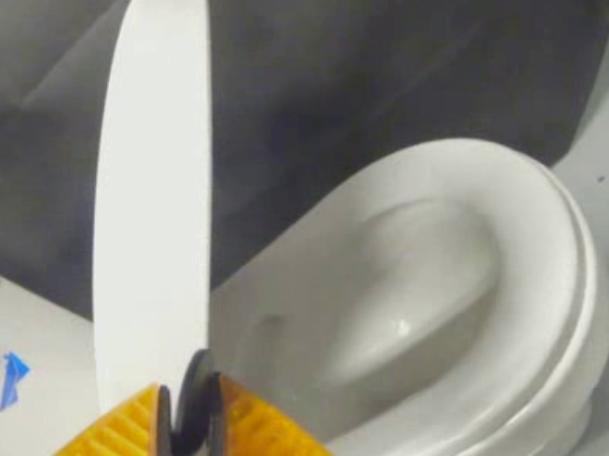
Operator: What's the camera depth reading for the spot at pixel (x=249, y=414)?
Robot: Roughly 12.3 centimeters.
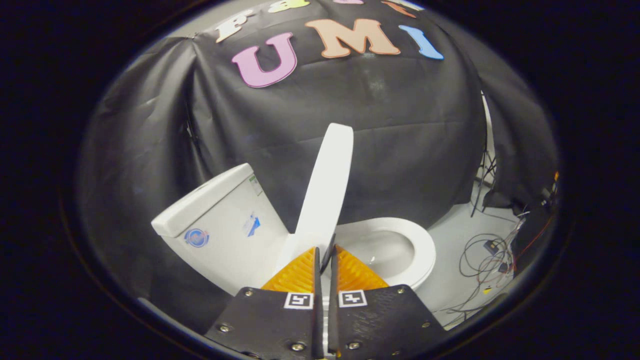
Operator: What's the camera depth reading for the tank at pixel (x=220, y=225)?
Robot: Roughly 24.6 centimeters.
